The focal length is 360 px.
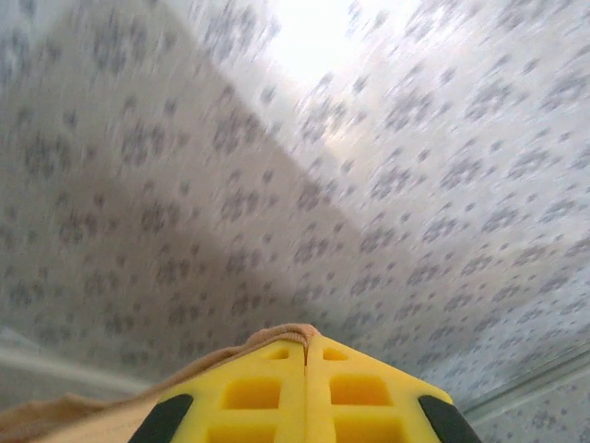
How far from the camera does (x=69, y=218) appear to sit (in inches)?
14.74

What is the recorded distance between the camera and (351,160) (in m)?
0.386

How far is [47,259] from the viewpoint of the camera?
1.323 feet

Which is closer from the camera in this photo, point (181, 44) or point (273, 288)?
point (181, 44)

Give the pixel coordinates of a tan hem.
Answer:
(267, 337)

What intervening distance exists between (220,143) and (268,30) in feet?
0.362

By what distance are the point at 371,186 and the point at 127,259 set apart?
0.973 feet

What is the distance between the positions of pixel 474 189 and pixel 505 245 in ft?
0.450

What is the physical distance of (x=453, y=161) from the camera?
1.341ft

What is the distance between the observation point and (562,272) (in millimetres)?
591

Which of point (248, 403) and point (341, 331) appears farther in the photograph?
point (341, 331)

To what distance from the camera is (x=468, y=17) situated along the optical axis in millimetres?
312

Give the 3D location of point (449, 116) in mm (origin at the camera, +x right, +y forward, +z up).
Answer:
(155, 372, 109)

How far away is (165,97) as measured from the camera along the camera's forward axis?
314 millimetres

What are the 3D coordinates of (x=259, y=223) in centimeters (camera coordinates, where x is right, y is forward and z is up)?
(-4.6, 42.1, -0.2)

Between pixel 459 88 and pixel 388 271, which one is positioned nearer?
pixel 459 88

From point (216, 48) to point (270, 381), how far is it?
291 mm

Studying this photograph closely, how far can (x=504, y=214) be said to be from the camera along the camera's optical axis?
0.480 meters
